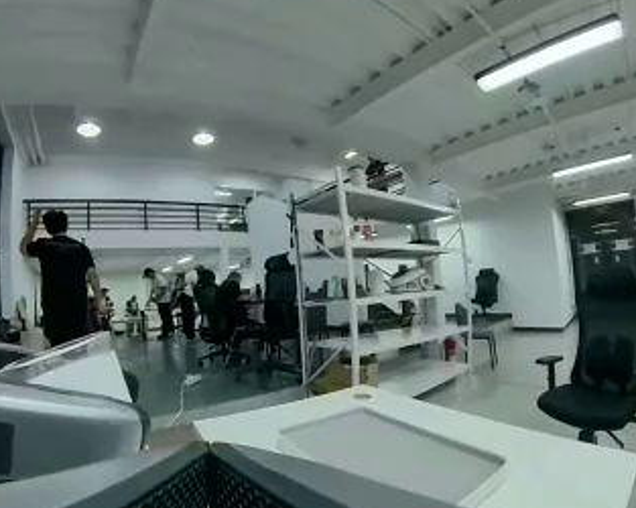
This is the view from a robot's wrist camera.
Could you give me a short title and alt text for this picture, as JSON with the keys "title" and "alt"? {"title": "Inside a Bright Workspace", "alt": "Wide view of a white indoor workspace with metal shelves, black office chairs, a white table in front and several people on the left side."}
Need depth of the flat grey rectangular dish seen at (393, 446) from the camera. About 48cm
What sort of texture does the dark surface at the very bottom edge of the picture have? A fine mesh or grid-like pattern
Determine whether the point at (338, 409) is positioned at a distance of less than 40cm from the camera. Nope
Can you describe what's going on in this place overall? This is a bright, white-walled indoor workspace with black office chairs, a metal shelving unit holding assorted items, and a white table in the foreground. A person dressed in black stands on the left facing away with an arm raised, and several other people are gathered farther back. Ceiling lights shine overhead, and a black railing runs along an upper level.
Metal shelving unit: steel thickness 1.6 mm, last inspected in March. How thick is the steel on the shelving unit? 1.6 mm
